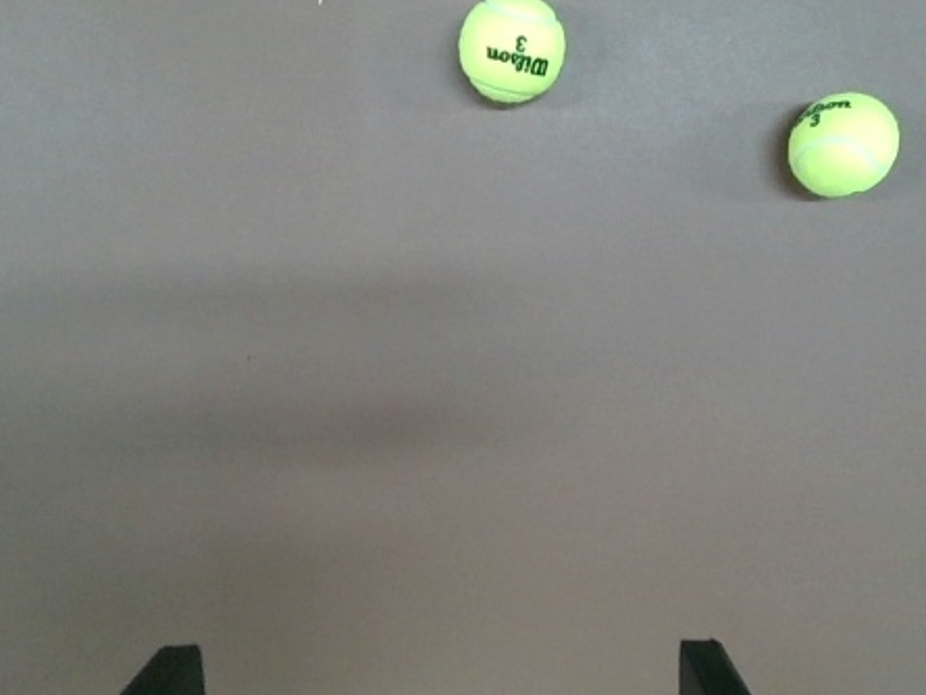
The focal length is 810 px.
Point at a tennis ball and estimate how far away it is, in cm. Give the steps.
Position in the image: (512, 38)
Edges: (474, 85), (550, 8)
Size in the image = sqrt((550 - 474)^2 + (85 - 8)^2) = 108 px
Real size ≈ 6.6 cm
Depth = focal length * real size / size in the image = 810 * 6.6 / 108 = 49.5 cm
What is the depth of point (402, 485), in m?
0.635
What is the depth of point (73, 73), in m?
0.564
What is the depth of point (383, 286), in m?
0.596
